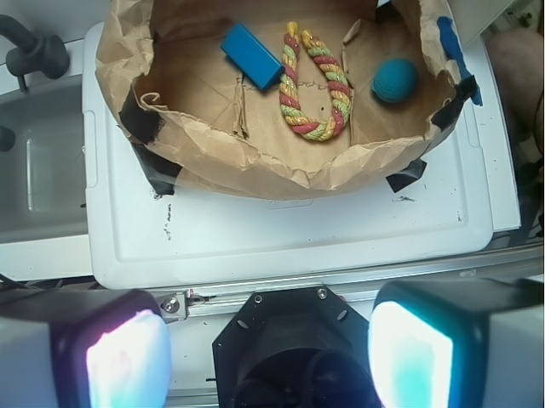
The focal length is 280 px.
Operator: how wide the blue block is?
Robot: roughly 2.9 cm
Operator: Estimate the actual length of the blue block.
Robot: close to 6.5 cm
Operator: Give me the range from the camera to the white lid.
Robot: The depth is 27.1 cm.
